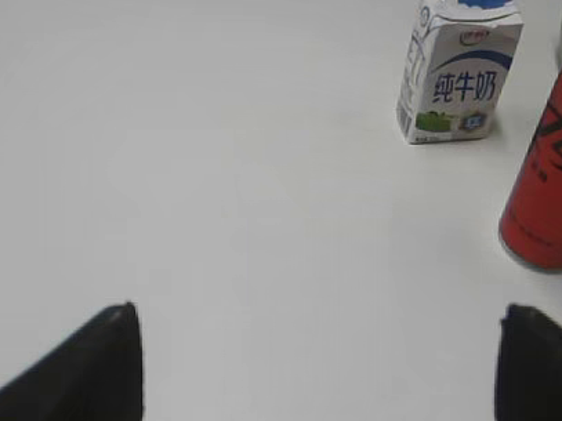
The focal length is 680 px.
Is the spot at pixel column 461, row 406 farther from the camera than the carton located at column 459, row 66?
No
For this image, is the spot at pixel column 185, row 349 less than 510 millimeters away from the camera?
Yes
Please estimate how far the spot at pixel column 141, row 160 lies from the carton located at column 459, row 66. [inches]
8.9 inches
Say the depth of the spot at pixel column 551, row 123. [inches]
14.2 inches
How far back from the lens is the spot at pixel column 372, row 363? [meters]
0.376 meters
